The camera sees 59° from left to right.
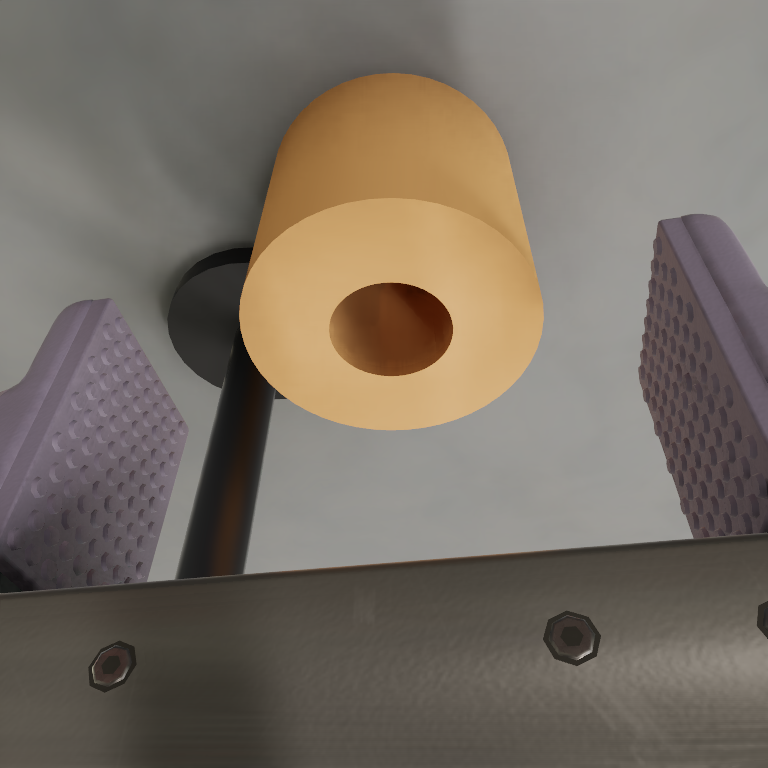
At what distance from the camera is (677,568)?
0.062m

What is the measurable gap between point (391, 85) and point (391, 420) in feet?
0.272

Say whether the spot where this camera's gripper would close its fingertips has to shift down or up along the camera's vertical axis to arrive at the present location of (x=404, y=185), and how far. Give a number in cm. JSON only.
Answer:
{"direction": "up", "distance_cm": 3.0}

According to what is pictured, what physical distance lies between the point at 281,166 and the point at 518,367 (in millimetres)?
75

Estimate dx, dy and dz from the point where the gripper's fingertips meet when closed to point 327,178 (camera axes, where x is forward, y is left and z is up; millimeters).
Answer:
(10, 13, 34)

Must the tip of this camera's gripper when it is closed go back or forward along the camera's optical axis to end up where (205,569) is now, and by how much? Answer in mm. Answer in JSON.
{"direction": "forward", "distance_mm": 27}

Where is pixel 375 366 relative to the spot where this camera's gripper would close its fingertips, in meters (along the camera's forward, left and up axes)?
(0.035, 0.003, -0.004)

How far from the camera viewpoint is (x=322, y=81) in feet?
0.571

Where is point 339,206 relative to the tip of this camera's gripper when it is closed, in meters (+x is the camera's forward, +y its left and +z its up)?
(0.001, 0.009, 0.026)

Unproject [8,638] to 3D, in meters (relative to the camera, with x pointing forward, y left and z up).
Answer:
(0.070, 0.038, -0.026)

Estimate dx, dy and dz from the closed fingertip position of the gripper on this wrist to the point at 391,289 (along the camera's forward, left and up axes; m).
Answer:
(0.057, -0.001, 0.017)

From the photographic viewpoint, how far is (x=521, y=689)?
0.058 m

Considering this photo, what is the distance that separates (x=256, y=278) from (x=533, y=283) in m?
0.058

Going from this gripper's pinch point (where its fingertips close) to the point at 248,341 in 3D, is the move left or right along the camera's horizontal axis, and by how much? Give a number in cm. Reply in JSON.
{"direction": "left", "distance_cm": 3.2}

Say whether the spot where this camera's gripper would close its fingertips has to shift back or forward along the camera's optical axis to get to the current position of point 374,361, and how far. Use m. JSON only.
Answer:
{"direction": "forward", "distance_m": 0.036}

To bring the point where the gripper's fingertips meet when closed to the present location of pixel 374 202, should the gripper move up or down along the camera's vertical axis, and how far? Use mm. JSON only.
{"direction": "up", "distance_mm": 26}

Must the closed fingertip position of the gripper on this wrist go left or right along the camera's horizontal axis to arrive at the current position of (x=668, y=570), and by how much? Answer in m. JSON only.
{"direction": "right", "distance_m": 0.025}

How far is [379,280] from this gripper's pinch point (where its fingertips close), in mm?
19

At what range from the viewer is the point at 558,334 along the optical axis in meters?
0.234

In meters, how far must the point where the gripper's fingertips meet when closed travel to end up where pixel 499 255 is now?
0.030
